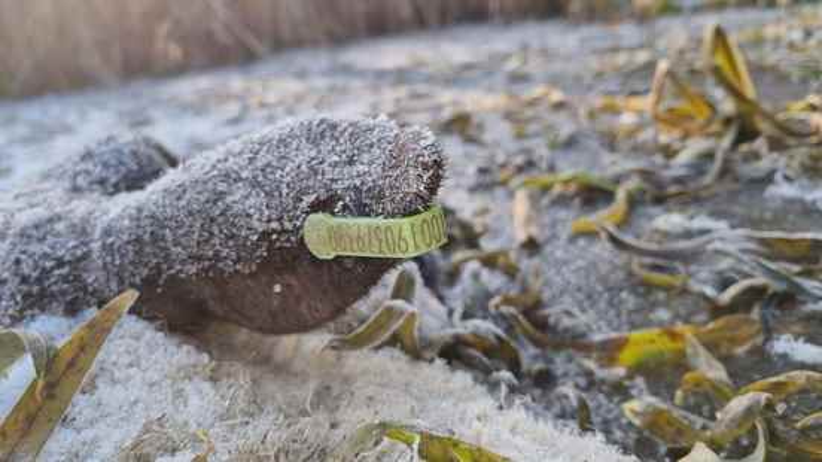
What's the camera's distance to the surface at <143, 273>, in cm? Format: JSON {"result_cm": 43.4}
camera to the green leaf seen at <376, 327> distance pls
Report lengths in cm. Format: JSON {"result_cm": 44.8}
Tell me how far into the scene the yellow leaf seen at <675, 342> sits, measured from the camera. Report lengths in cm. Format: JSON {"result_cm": 47.5}
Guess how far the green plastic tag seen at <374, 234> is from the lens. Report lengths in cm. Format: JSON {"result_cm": 37.6}
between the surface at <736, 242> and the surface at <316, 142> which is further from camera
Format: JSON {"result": "surface at <736, 242>"}
